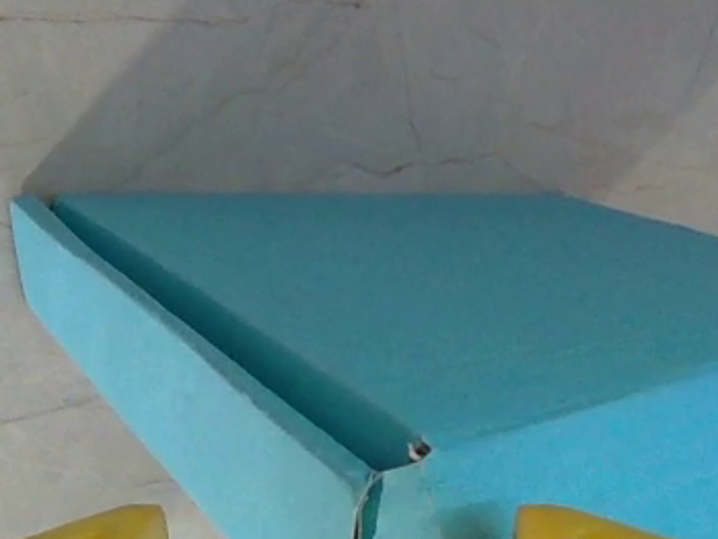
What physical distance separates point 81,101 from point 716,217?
31.9 cm

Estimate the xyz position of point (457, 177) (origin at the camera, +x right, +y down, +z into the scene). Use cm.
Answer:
(3.3, -3.1, 27.2)

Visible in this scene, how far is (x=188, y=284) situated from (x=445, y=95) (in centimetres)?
14.1

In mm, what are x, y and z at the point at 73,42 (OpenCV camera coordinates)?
(-65, -51, 178)

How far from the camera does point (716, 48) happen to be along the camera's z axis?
34.2 cm

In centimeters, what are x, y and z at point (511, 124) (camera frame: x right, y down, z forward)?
(5.2, -5.0, 27.9)

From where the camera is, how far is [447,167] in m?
0.267

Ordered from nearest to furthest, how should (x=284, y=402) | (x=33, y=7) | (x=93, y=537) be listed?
1. (x=93, y=537)
2. (x=284, y=402)
3. (x=33, y=7)

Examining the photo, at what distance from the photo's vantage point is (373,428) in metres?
0.100

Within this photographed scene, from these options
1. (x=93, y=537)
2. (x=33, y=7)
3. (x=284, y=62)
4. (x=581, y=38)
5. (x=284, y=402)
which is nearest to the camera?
(x=93, y=537)

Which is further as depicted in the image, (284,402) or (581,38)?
(581,38)

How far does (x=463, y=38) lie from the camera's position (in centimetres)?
25.1

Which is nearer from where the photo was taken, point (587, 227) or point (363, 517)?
point (363, 517)

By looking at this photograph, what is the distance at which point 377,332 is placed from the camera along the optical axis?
127 mm

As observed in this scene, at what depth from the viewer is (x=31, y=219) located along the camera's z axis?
0.172 metres

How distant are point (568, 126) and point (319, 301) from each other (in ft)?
0.626

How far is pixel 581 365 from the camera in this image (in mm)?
125

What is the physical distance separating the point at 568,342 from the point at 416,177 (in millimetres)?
134

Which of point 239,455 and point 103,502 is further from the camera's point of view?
point 103,502

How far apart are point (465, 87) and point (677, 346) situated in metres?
0.141

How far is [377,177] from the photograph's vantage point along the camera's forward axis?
250 millimetres

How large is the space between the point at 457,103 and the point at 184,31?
100mm

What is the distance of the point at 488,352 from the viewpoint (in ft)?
0.406
